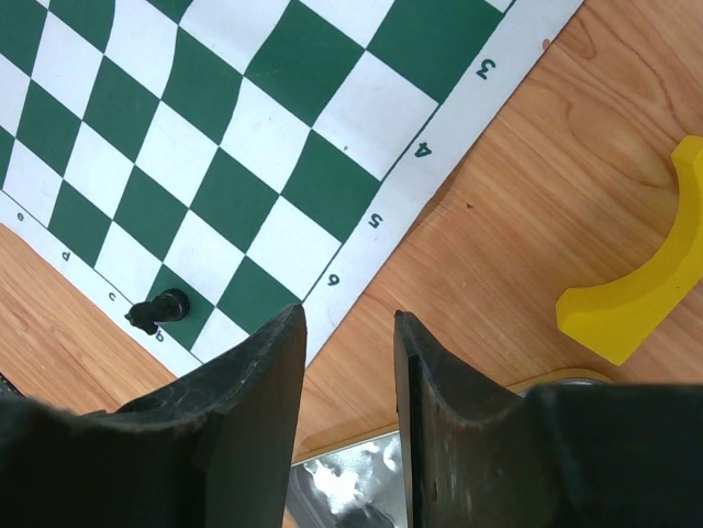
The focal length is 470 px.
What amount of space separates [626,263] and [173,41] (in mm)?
212

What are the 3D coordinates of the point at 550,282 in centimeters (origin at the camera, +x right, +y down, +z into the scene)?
(8.0, 0.7, 18.5)

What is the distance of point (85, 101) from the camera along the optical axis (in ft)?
0.787

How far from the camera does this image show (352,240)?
20.9cm

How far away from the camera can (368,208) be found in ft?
0.660

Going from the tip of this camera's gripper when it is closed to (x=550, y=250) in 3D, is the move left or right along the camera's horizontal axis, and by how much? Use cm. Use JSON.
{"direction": "right", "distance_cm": 7.9}

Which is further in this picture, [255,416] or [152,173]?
[152,173]

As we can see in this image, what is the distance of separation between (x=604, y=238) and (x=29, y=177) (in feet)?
0.975

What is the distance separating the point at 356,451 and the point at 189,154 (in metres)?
0.169

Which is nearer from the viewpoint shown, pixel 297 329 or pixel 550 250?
pixel 297 329

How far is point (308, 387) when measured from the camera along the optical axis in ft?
0.803

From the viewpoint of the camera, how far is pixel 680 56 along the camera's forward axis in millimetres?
148

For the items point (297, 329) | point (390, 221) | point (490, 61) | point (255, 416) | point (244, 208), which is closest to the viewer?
point (255, 416)

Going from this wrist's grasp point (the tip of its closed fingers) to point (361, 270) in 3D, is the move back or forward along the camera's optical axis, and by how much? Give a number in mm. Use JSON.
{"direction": "forward", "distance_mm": 62}

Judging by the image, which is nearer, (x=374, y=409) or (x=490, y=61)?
(x=490, y=61)

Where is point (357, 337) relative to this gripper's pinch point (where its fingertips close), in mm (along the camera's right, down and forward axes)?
(4, 18, 75)

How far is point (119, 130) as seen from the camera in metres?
0.238

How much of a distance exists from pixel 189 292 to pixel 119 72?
0.112 m

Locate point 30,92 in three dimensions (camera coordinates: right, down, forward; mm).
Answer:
(-169, -90, 251)

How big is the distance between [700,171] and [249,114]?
0.169 meters

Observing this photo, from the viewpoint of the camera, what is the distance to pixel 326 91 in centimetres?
19.2

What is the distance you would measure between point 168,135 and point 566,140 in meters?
0.177

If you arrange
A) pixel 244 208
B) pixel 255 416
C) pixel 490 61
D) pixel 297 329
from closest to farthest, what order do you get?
pixel 255 416 → pixel 297 329 → pixel 490 61 → pixel 244 208

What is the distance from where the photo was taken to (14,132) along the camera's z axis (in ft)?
0.866

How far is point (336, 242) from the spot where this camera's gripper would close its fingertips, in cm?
6.8

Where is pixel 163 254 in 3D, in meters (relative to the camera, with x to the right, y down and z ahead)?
(-0.099, -0.005, 0.251)

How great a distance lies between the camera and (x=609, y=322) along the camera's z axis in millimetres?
157
